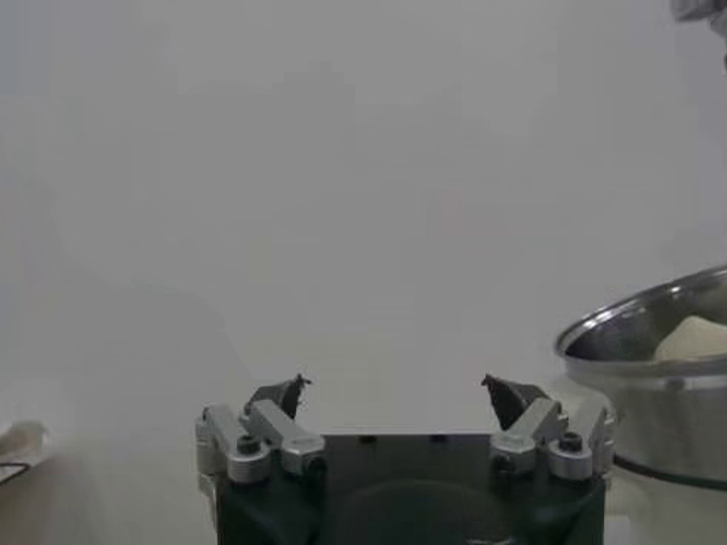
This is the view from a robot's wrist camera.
**Need depth of point <304, 105> from the camera.**
640 mm

**Need depth of point <573, 185> from the camera.**
634 mm

**Figure out whether point <242, 338> or point <720, 289> is nearer the camera.**
point <720, 289>

**is point <30, 501> further away than 1600 mm from cam
Reply YES or NO.**
NO

**What's the depth of point <585, 59> in this frame?**
621 mm

